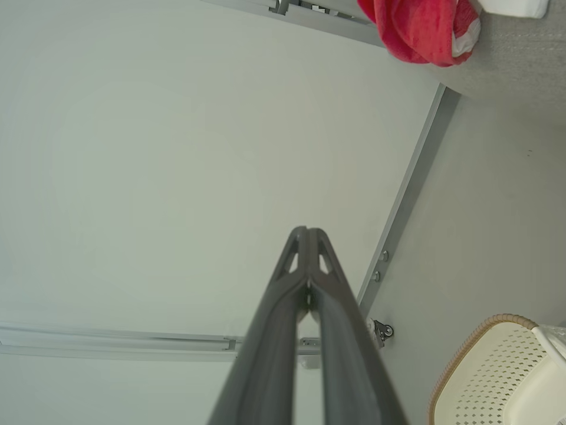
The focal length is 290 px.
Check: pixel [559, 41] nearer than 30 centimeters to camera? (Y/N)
Y.

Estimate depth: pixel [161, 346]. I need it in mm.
It's about 808 millimeters away.

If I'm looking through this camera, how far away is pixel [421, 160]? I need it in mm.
Depth: 710 millimeters.

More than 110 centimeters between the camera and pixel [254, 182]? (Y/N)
N.

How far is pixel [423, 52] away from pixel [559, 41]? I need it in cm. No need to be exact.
My estimate is 8 centimeters.

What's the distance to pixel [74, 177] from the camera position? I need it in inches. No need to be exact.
24 inches from the camera.

